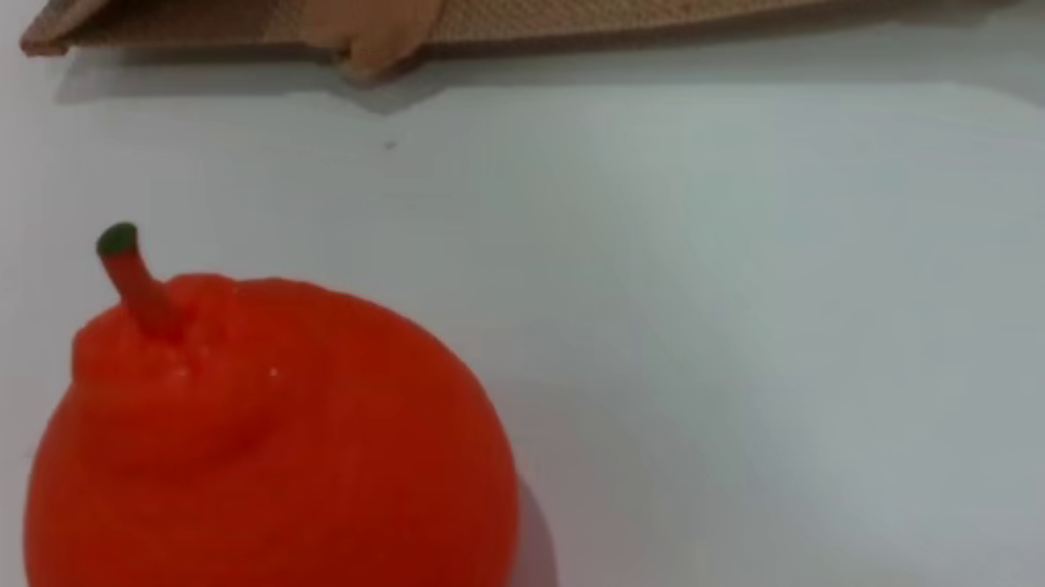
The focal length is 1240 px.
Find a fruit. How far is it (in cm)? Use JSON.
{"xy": [263, 487], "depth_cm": 20.2}
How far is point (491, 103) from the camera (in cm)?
34.0
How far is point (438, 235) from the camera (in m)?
0.316
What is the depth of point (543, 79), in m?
0.342
